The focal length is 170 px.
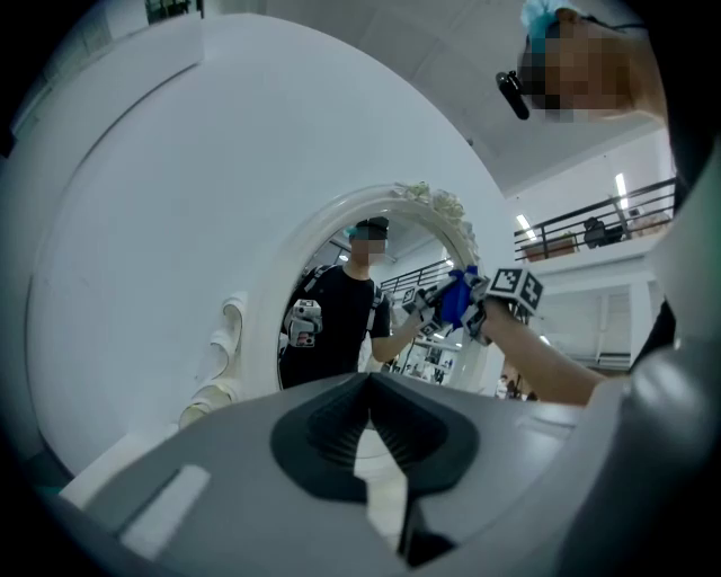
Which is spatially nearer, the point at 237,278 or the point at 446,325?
the point at 237,278

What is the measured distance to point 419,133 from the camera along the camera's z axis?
18.04 inches

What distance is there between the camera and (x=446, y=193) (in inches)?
14.46

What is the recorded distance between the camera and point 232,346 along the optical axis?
20.7 cm

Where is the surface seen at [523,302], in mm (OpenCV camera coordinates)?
(260, 24, 219)

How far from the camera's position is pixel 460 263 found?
0.438m

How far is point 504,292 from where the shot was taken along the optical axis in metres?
0.243

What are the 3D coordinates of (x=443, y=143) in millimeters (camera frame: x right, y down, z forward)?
(307, -565, 511)

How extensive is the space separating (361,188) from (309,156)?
131mm

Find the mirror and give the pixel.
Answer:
(361,305)

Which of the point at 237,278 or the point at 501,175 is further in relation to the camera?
the point at 501,175

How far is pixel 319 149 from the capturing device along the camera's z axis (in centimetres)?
29.9

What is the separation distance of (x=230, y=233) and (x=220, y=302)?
0.363ft

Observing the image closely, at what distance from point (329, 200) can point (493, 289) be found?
1.121ft

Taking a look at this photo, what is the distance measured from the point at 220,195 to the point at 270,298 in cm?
20.7

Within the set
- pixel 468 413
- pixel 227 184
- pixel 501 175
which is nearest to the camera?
pixel 468 413

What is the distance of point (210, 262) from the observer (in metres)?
0.212

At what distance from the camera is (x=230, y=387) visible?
7.69 inches
